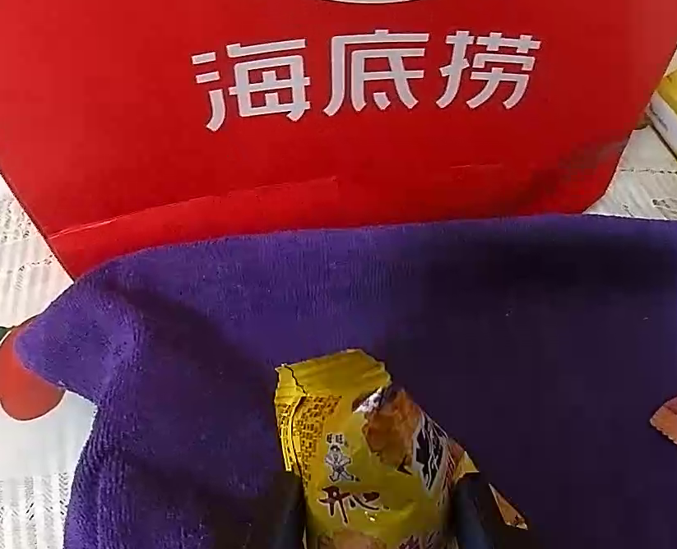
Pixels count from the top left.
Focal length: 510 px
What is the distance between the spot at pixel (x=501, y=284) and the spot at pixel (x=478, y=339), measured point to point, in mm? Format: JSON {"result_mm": 21}
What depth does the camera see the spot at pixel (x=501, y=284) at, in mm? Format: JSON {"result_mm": 172}
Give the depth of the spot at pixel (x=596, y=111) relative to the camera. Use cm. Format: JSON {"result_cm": 15.3}
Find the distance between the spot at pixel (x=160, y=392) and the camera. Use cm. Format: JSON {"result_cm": 13.3}
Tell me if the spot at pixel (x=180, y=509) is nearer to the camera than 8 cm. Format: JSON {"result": false}
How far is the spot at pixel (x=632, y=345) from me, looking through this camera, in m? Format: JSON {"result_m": 0.172}
